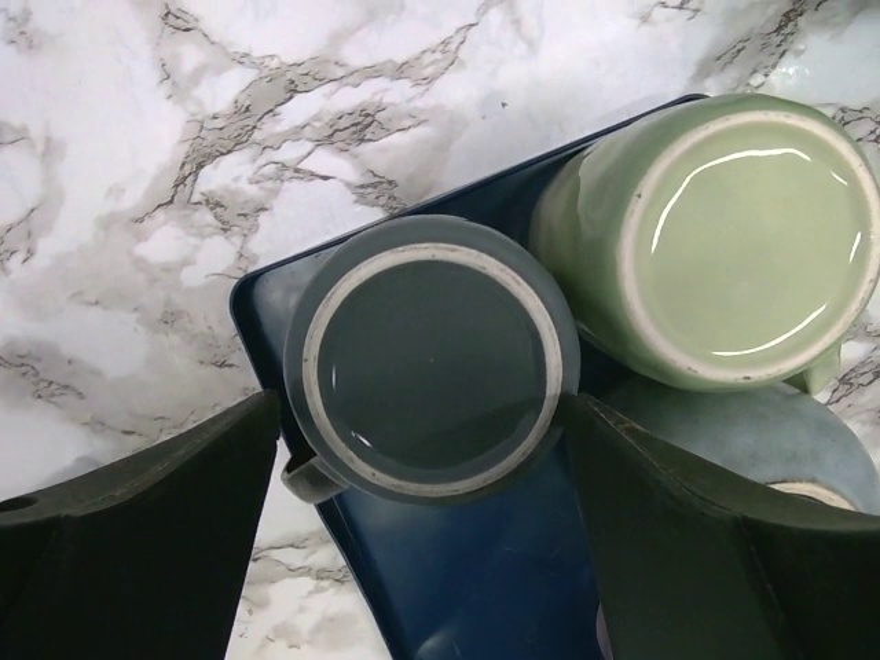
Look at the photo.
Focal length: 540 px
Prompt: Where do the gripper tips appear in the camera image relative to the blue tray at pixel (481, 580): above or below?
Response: above

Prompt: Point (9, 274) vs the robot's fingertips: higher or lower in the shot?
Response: higher

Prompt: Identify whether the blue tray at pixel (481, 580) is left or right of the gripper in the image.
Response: right

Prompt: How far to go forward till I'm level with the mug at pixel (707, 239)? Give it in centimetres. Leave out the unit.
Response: 2.8

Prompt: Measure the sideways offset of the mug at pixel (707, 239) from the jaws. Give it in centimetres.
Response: 7.5 to the right

